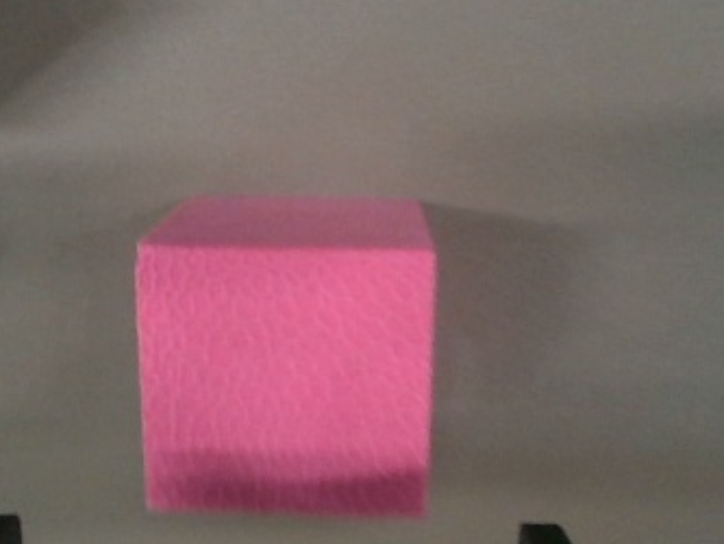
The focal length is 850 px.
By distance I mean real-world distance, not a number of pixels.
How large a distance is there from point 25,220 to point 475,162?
120mm

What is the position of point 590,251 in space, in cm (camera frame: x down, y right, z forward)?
(-0.6, 6.0, 22.3)

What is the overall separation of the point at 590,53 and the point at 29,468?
196 millimetres

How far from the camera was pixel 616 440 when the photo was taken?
0.801 feet

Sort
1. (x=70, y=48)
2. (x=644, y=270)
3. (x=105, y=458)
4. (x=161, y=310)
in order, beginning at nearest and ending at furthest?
(x=161, y=310), (x=70, y=48), (x=644, y=270), (x=105, y=458)

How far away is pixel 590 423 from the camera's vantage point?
0.242 meters

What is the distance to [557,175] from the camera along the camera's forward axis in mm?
217

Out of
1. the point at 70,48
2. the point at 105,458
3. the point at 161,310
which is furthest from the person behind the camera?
the point at 105,458

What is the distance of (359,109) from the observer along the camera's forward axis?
211mm

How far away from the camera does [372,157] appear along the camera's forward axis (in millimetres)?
215

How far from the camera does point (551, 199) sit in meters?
0.219

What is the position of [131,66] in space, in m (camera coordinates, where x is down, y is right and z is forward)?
(-0.051, -0.058, 0.206)

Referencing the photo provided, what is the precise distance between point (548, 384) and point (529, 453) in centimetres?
2.3

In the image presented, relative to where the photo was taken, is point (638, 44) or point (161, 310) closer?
point (161, 310)

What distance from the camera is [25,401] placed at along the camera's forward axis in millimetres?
241

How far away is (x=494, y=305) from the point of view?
0.750 ft

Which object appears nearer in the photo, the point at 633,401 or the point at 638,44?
the point at 638,44

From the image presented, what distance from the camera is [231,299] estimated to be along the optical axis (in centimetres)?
16.2

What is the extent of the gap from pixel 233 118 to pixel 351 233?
0.055m

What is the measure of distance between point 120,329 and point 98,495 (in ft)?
0.185

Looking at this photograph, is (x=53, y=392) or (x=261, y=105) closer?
(x=261, y=105)

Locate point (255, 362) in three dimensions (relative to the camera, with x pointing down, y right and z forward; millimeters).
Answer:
(18, -21, 166)

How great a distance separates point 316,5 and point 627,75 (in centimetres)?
7.8
